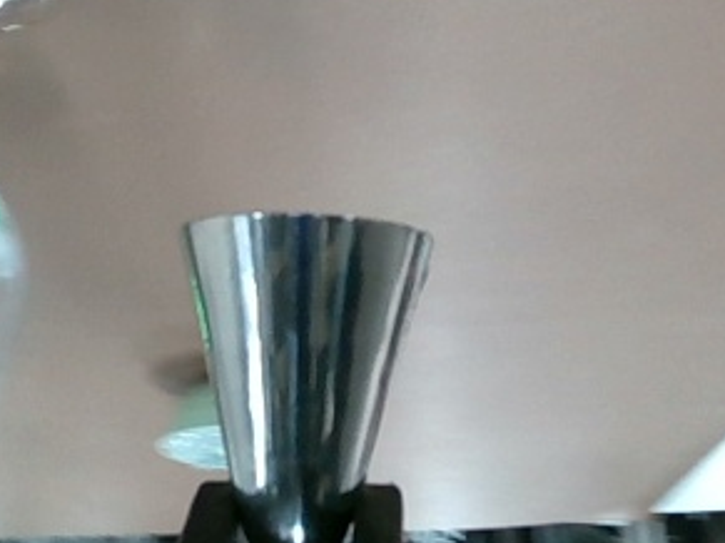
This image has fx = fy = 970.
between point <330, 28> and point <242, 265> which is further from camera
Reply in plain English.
Point <330, 28>, it's more distant.
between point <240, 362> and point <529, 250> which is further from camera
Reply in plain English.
Point <529, 250>, it's more distant.
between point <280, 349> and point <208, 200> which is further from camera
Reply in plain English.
Point <208, 200>, it's more distant.
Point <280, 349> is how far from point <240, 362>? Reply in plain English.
Somewhere around 7 millimeters.
